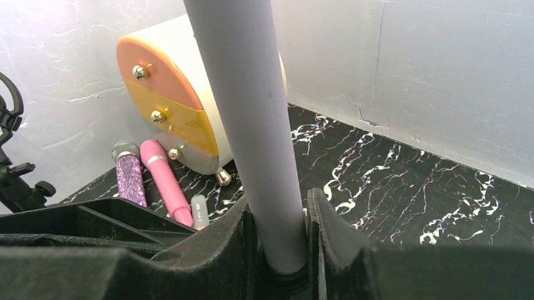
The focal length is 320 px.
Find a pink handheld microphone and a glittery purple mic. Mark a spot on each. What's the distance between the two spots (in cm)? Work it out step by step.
Pink handheld microphone: at (152, 150), depth ≈ 59.4 cm
Glittery purple mic: at (125, 153), depth ≈ 59.6 cm
Difference in the image plane ≈ 5.1 cm
Depth difference = 59.6 - 59.4 = 0.2 cm
Straight-line distance = √(difference in the image plane² + depth difference²) = √(5.1² + 0.2²) = 5.1 cm
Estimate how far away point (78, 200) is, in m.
0.576
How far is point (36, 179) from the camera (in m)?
0.560
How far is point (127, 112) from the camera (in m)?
0.650
